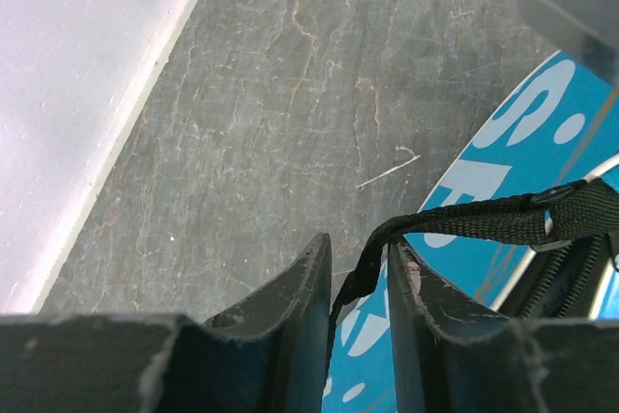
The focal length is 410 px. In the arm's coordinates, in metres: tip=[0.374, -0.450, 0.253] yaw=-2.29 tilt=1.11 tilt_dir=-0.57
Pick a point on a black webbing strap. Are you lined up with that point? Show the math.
Black webbing strap: at (589, 212)
Where the gripper would land if lowered straight down: (436, 259)
Offset right in the image ≈ 0.078 m
Offset up in the image ≈ 0.007 m
Image right, in the arm's axes = (cos(yaw), sin(yaw)) = (cos(-2.29), sin(-2.29)) = (-0.659, -0.752)
Image up, in the arm's axes = (-sin(yaw), cos(yaw)) = (0.752, -0.659)
Move = offset right × image right + offset up × image up = 0.078 × (-0.659, -0.752) + 0.007 × (0.752, -0.659) = (-0.046, -0.063) m
New position = tip + move = (0.374, -0.450) + (-0.046, -0.063) = (0.328, -0.513) m
Length of the move = √((-0.046)² + (-0.063)²) = 0.078 m
Lined up (within 0.02 m)? 0.078 ≥ 0.02, so no
